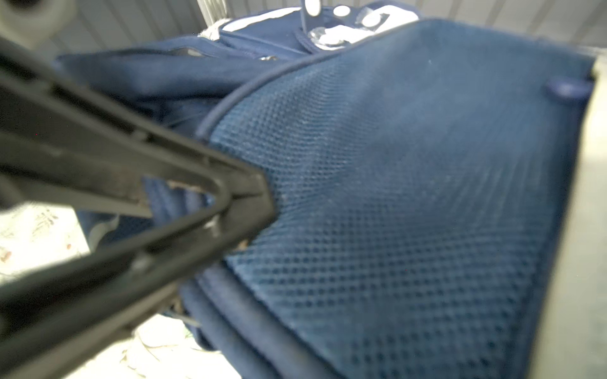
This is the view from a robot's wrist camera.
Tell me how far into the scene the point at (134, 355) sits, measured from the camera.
17.5 centimetres

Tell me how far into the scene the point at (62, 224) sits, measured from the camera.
26.2 centimetres

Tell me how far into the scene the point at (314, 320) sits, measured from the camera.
4.7 centimetres

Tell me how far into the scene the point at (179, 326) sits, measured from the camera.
18.2 centimetres

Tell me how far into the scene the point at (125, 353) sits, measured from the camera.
17.7 centimetres

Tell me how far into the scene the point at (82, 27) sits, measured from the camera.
38.1 centimetres

